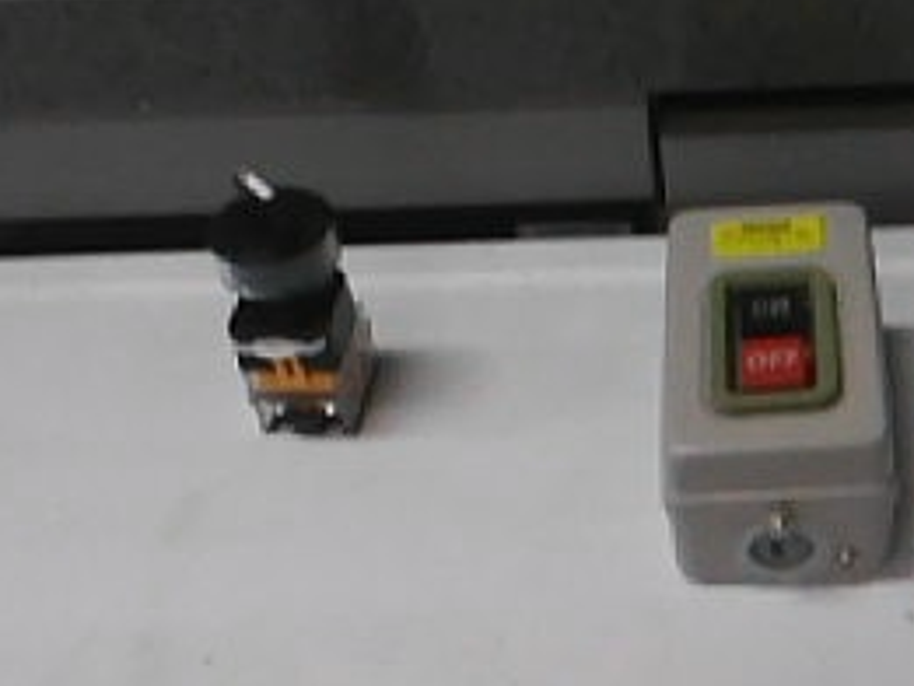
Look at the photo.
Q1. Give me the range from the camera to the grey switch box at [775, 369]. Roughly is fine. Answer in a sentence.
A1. The z-distance from the camera to the grey switch box at [775, 369] is 43 centimeters.

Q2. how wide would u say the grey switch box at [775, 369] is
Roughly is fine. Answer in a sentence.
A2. The true width of the grey switch box at [775, 369] is 6 centimeters.

